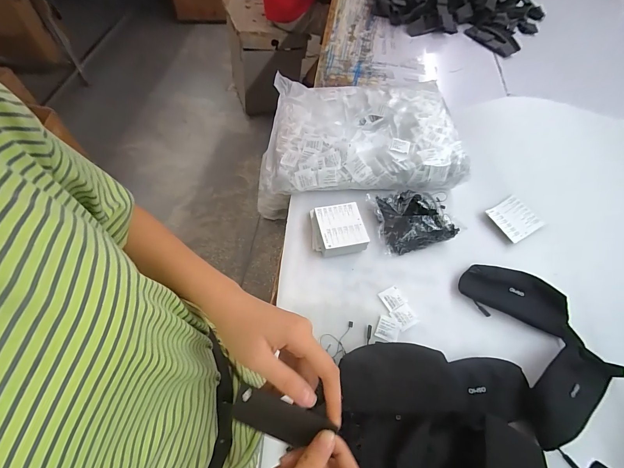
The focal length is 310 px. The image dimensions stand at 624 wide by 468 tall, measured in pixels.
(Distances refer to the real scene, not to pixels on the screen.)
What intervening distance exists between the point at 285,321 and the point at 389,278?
1.280 ft

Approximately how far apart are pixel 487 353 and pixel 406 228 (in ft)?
0.873

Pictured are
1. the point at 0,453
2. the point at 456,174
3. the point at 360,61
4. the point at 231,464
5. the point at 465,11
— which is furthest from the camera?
the point at 465,11

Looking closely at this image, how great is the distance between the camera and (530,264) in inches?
25.54

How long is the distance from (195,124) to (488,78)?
6.033 ft

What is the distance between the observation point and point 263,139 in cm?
203.2

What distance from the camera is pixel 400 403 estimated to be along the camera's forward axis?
454 mm

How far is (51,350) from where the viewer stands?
16.6 centimetres

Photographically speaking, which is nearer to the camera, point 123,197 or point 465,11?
point 123,197

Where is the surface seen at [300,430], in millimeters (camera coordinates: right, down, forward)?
(-10, 166, 260)

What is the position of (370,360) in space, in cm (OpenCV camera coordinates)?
(9.3, 20.1, 48.9)

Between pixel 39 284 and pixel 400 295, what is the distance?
54.4 centimetres

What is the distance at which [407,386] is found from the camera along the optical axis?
45.8 cm

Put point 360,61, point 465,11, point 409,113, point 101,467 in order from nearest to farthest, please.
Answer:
1. point 101,467
2. point 409,113
3. point 360,61
4. point 465,11

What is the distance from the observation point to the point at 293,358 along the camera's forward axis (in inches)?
10.92

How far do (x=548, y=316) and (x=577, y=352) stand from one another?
0.264 ft

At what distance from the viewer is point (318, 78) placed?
3.210 ft

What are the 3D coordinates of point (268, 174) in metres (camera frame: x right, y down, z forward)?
(-0.099, -0.137, 0.701)

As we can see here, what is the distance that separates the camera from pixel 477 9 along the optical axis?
1.153m

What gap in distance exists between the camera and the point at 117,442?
0.201m

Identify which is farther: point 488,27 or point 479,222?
point 488,27

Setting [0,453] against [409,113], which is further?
[409,113]

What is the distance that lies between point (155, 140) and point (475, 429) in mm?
2262
